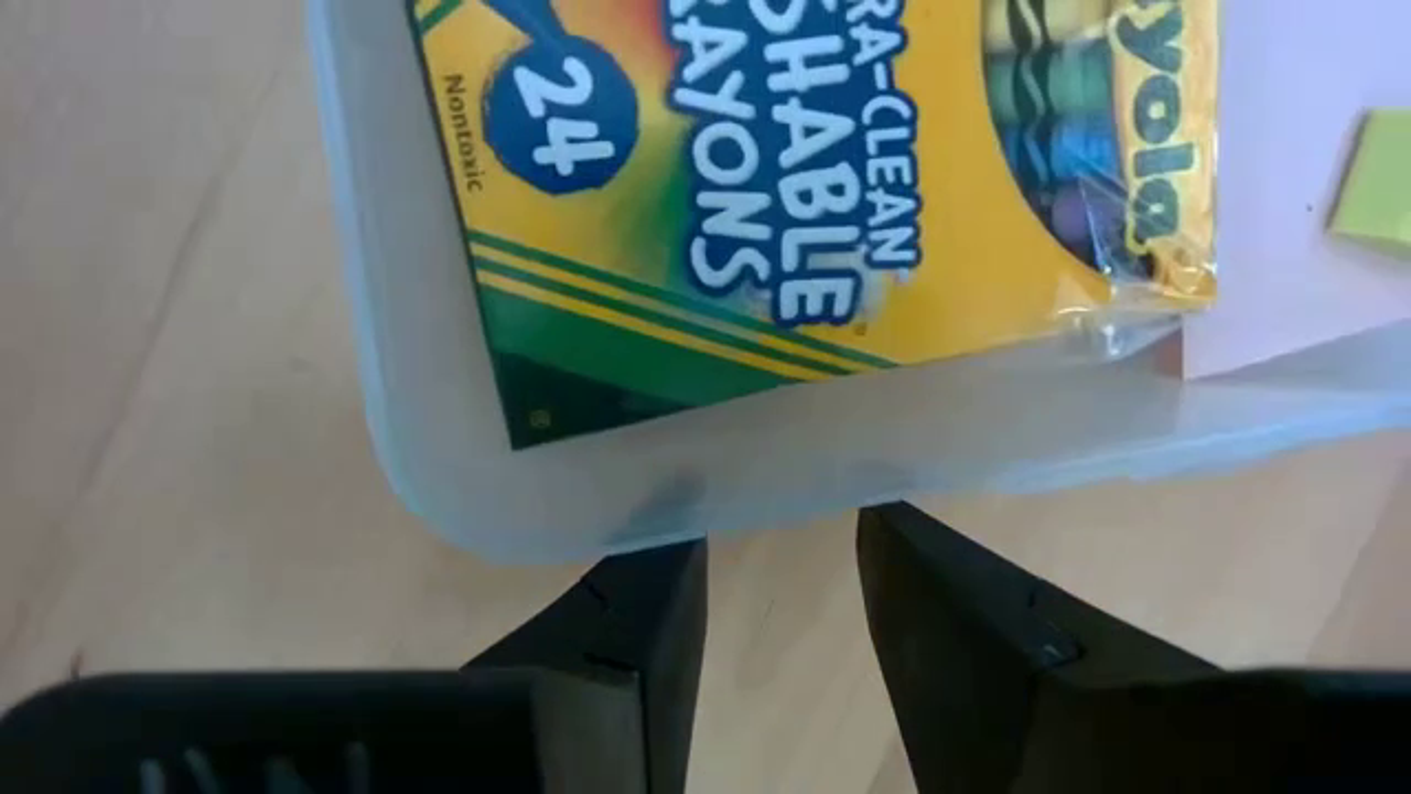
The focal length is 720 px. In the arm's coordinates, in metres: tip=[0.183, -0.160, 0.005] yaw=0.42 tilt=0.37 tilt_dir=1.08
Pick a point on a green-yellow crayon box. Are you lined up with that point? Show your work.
Green-yellow crayon box: pixel (796, 190)
Going straight down, the gripper lands at: (748, 506)
Error right in the picture ≈ -0.011 m, after correcting for the viewing angle (in raw pixels, the point is right of the landing spot)
Error up in the picture ≈ 0.044 m
Picture right, in the arm's axes = (cos(yaw), sin(yaw)) = (cos(0.42), sin(0.42)) = (0.913, 0.408)
Picture up, in the arm's axes = (-sin(yaw), cos(yaw)) = (-0.408, 0.913)
Move = error right × picture right + error up × picture up = -0.011 × (0.913, 0.408) + 0.044 × (-0.408, 0.913) = (-0.028, 0.036) m
Target = tip + move = (0.183, -0.160) + (-0.028, 0.036) = (0.155, -0.124) m
Length of the move = √((-0.028)² + 0.036²) = 0.046 m
Lined up (within 0.02 m)? 0.046 ≥ 0.02, so no
